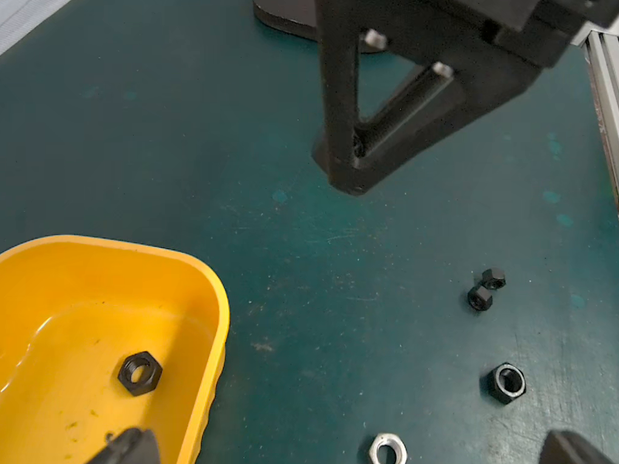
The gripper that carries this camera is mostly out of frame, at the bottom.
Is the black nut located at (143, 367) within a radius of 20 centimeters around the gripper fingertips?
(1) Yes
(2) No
2
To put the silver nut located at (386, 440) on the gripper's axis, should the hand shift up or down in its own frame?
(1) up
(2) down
2
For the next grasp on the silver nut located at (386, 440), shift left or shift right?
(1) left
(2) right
2
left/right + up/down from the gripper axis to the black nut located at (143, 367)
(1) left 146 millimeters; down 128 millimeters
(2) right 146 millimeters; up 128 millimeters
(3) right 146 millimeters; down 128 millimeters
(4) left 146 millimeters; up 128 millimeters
1
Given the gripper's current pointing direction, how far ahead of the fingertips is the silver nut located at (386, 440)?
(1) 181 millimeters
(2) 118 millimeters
2
